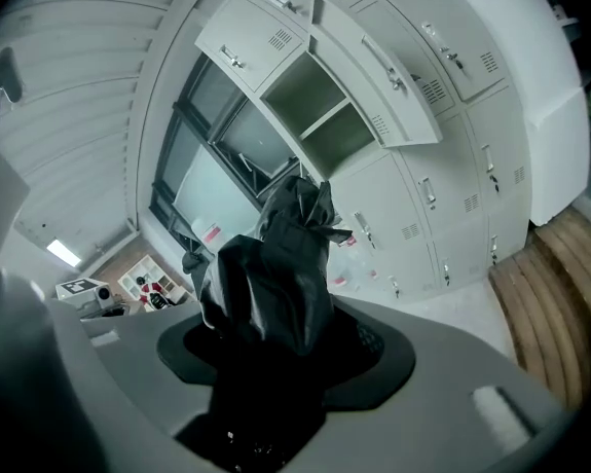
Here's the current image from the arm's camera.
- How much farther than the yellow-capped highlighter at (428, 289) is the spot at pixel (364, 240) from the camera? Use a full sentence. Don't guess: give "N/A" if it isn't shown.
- N/A
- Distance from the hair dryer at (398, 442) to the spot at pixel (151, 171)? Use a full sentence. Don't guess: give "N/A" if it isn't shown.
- N/A
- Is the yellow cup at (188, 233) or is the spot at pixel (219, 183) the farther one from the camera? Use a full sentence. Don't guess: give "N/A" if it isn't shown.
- N/A
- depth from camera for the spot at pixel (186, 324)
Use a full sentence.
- In camera coordinates, the spot at pixel (186, 324) has a depth of 2.4 inches.
